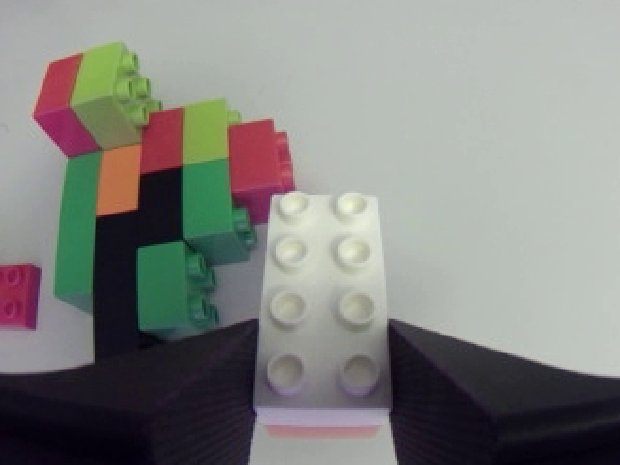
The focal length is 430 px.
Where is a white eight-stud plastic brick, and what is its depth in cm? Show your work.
Location: (326, 295)
Edges: (259, 310), (386, 310)
Apparent size = 386 − 259 = 127 px
Actual size ≈ 3.2 cm
Distance from the camera = focal length × actual size ÷ apparent size = 430 × 3.2 ÷ 127 = 10.8 cm
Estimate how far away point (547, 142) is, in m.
0.201
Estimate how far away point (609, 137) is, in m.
0.202
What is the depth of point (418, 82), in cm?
21.7
